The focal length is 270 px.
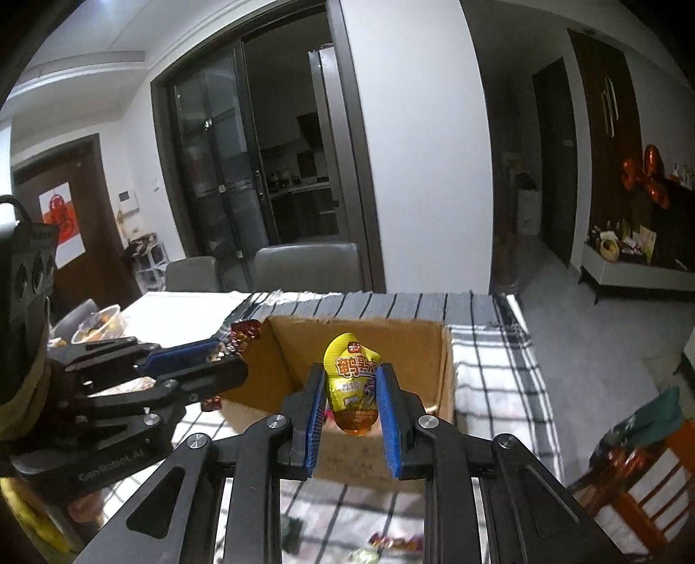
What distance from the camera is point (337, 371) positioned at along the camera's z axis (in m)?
0.114

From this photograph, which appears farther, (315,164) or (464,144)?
(315,164)

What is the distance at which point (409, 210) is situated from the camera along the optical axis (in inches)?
50.00

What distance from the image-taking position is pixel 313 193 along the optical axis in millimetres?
3278

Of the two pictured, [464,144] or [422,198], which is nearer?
[464,144]

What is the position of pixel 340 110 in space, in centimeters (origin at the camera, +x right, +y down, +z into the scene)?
(-6.1, -101.6, 118.7)

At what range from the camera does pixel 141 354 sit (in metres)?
0.126

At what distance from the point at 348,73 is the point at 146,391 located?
1.433m

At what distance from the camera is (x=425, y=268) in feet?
4.630

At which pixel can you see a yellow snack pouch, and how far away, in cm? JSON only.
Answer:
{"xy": [353, 382], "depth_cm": 11.1}

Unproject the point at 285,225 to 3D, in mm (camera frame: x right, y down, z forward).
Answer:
(-897, -1000, 3473)

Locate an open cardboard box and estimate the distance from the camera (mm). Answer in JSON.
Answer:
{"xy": [300, 347], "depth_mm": 358}

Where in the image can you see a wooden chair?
[643, 486]

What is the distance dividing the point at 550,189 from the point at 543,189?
0.720ft

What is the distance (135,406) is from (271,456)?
0.069m

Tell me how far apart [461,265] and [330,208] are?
7.797 feet

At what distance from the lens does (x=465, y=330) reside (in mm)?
487

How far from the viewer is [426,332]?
290mm

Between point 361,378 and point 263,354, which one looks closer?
point 361,378

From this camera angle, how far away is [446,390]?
0.215 metres
